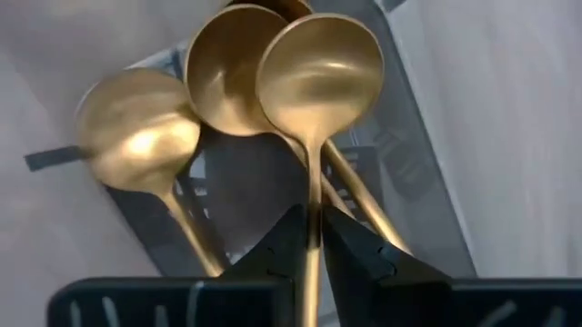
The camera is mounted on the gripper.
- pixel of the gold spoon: (317, 77)
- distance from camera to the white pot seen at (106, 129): Not in view
